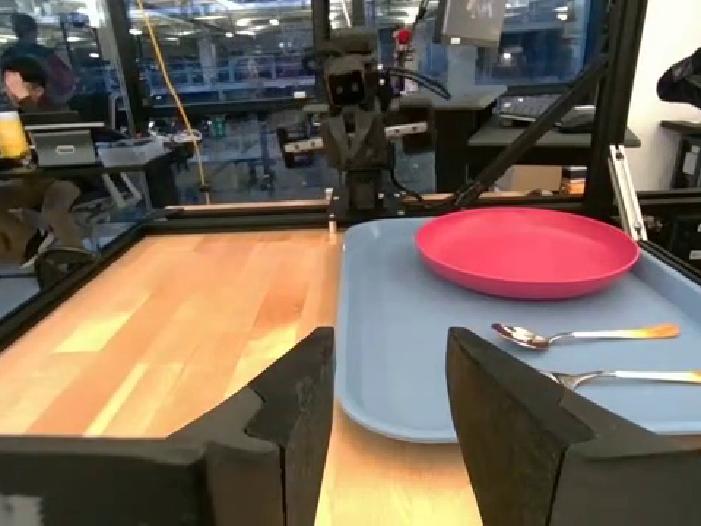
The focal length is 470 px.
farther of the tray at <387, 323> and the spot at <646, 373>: the tray at <387, 323>
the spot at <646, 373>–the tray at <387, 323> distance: 219 millimeters
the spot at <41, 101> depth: 2515 millimeters
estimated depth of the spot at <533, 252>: 596 millimeters
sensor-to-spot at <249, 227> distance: 779 millimeters
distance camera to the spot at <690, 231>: 722 millimeters
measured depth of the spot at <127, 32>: 3262 millimeters
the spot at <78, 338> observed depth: 470 millimeters
